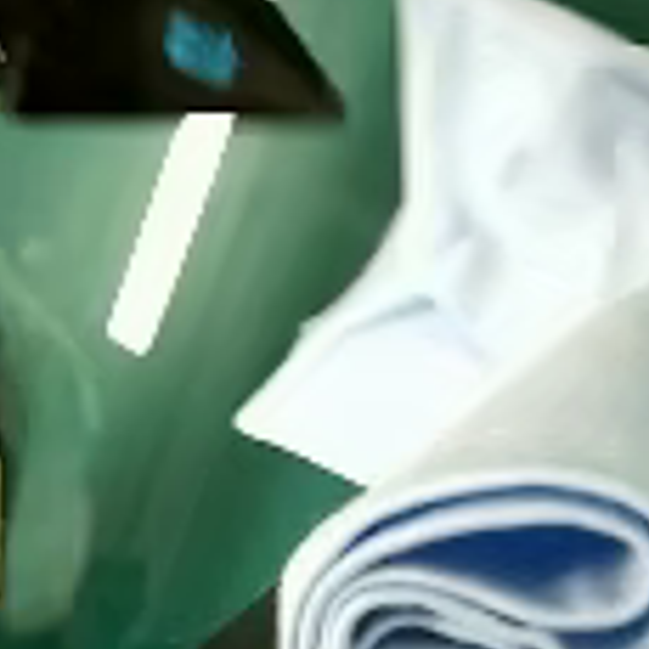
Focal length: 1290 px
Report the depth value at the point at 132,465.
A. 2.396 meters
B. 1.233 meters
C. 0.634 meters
C.

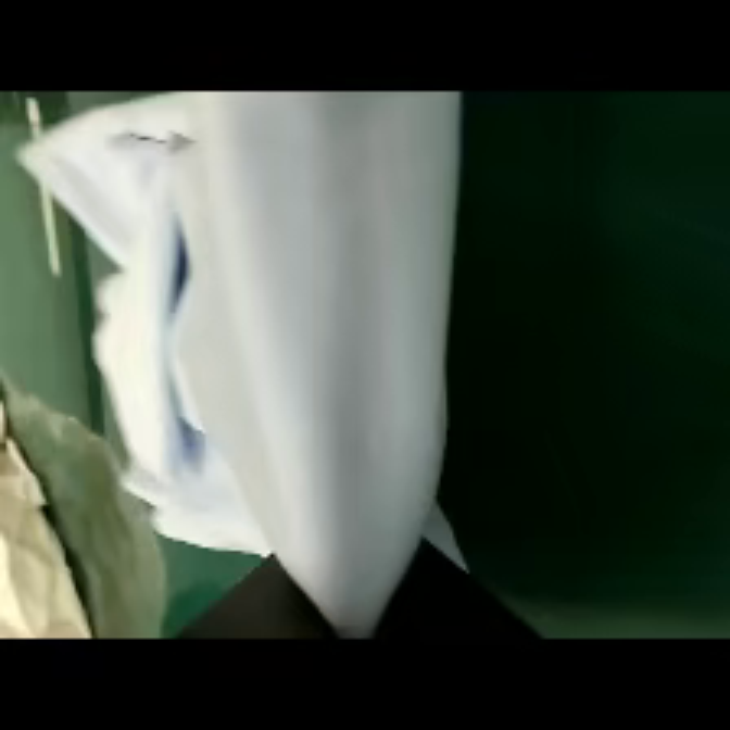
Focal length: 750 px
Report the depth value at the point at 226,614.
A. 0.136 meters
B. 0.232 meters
A.

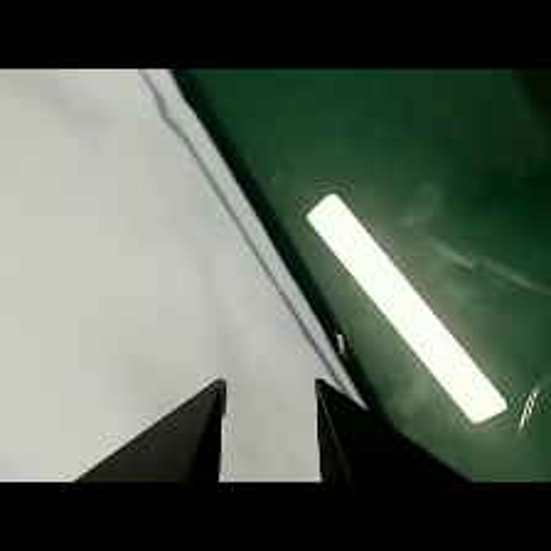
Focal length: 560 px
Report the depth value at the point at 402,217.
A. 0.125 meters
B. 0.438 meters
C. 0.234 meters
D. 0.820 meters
C.

